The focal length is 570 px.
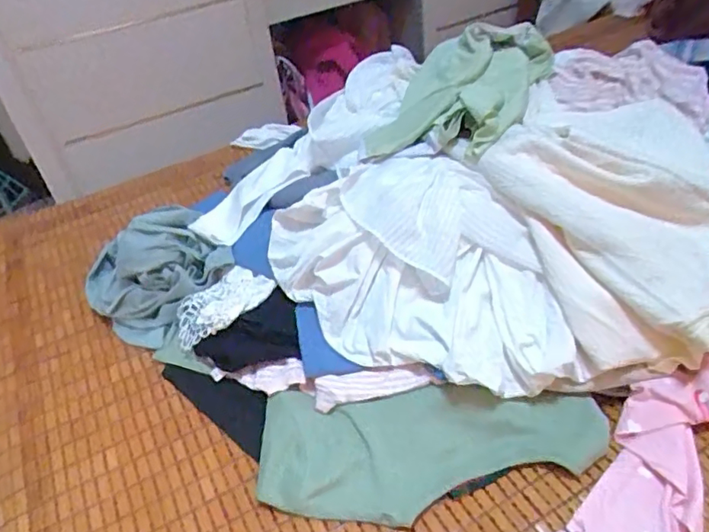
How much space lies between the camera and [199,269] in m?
0.826

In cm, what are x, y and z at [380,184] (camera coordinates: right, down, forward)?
(3.3, -10.6, 73.6)

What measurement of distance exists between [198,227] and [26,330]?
28.9 centimetres

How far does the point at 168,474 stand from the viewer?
0.627 metres

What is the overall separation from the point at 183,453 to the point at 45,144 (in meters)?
1.359

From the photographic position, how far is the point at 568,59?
93.7 cm

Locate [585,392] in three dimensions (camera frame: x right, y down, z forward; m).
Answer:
(0.256, 0.140, 0.631)

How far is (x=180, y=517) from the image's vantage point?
0.588 m

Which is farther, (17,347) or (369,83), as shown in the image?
(369,83)

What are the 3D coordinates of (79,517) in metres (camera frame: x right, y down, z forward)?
(-0.285, 0.261, 0.593)

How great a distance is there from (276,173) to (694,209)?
56.6 cm

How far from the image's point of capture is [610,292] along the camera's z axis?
0.616 meters

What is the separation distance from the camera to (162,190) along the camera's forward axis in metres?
1.129

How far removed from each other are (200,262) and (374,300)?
0.292 m

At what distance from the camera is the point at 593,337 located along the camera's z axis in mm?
617

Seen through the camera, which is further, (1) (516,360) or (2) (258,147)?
(2) (258,147)

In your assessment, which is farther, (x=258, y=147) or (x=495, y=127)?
(x=258, y=147)

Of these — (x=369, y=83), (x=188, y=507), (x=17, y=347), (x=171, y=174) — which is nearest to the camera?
(x=188, y=507)

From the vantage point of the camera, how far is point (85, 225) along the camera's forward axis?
1.056m

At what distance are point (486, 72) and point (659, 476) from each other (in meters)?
0.542

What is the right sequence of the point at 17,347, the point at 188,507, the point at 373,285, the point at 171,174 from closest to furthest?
the point at 188,507
the point at 373,285
the point at 17,347
the point at 171,174

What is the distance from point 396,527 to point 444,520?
0.048m

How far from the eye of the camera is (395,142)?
0.803 metres
